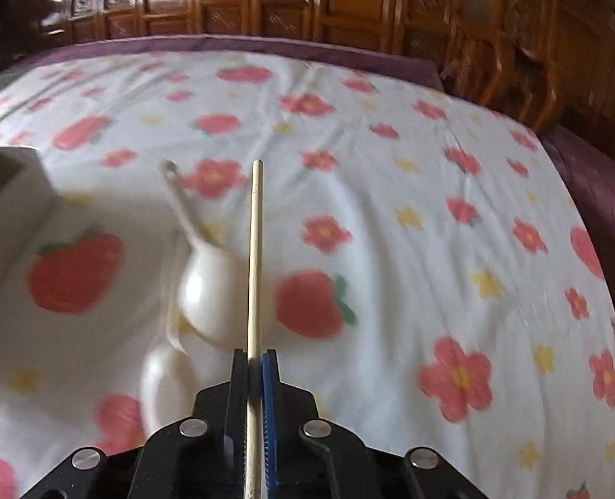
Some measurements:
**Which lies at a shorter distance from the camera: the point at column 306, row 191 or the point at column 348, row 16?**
Going with the point at column 306, row 191.

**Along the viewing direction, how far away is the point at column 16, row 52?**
109.3cm or so.

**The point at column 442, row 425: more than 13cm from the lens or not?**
Yes.

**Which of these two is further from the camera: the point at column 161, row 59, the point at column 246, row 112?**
Farther: the point at column 161, row 59

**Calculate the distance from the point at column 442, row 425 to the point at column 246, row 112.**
Around 35.7cm.

